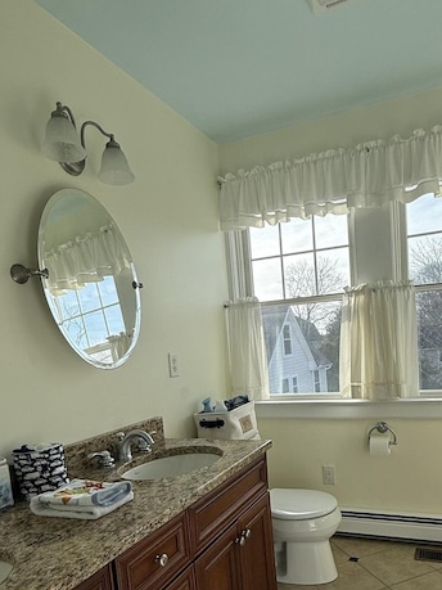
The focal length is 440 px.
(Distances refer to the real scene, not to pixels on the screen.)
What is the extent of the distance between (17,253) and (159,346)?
0.81 metres

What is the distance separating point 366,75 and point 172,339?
5.33 ft

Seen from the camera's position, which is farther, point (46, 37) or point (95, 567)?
point (46, 37)

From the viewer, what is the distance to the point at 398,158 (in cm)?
246

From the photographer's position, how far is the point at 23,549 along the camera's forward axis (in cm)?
95

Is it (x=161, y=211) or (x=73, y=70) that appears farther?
(x=161, y=211)

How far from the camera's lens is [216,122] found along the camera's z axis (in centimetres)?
279

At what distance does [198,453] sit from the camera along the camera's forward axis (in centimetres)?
178

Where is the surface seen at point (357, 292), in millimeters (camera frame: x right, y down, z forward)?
(791, 8, 2498)

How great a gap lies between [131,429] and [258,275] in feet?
4.55

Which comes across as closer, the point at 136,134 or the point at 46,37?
the point at 46,37

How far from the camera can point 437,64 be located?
2.32 meters

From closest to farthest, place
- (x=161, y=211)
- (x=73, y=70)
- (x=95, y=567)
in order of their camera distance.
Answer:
(x=95, y=567) → (x=73, y=70) → (x=161, y=211)

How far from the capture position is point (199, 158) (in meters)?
2.82

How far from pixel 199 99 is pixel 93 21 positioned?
68cm

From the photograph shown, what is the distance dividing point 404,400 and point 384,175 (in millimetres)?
1234

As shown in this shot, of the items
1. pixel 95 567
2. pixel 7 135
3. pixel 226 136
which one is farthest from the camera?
pixel 226 136

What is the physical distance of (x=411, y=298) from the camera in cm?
239

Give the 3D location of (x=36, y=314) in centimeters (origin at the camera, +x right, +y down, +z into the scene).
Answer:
(-63, 9, 163)

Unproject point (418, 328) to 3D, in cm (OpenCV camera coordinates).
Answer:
(113, 20, 242)

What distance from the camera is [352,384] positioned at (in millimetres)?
2444

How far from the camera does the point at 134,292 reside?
6.78 ft

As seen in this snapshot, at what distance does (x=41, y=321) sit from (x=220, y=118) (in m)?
1.66
